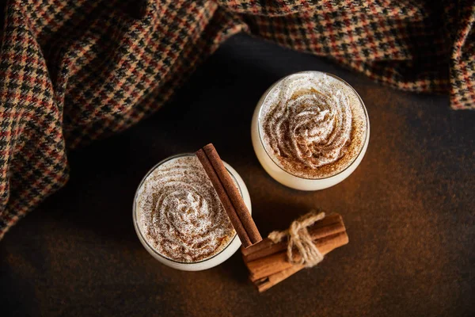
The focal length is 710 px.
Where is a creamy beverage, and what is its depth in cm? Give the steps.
Pixel: (310, 130)
Endpoints: (290, 185), (329, 74)
Apparent size = sqrt((329 - 290)^2 + (185 - 74)^2) = 118 px
Physical size: about 8.6 cm
Depth = focal length * physical size / apparent size = 710 * 8.6 / 118 = 51.7 cm
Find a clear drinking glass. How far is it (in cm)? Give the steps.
Pixel: (289, 176)
Endpoints: (251, 135), (357, 165)
Apparent size = sqrt((357 - 251)^2 + (165 - 135)^2) = 110 px
Physical size: about 8.1 cm
Depth = focal length * physical size / apparent size = 710 * 8.1 / 110 = 52.3 cm
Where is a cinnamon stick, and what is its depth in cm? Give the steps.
Pixel: (313, 231)
Endpoints: (242, 257), (342, 221)
Apparent size = sqrt((342 - 242)^2 + (257 - 221)^2) = 106 px
Physical size: about 8.3 cm
Depth = focal length * physical size / apparent size = 710 * 8.3 / 106 = 55.6 cm
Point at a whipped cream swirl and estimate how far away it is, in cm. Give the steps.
Pixel: (183, 211)
Endpoints: (161, 165), (204, 258)
Apparent size = sqrt((204 - 161)^2 + (258 - 165)^2) = 102 px
Physical size: about 7.5 cm
Depth = focal length * physical size / apparent size = 710 * 7.5 / 102 = 52.2 cm
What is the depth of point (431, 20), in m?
0.552
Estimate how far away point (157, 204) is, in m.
0.516
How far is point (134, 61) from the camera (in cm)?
54.3
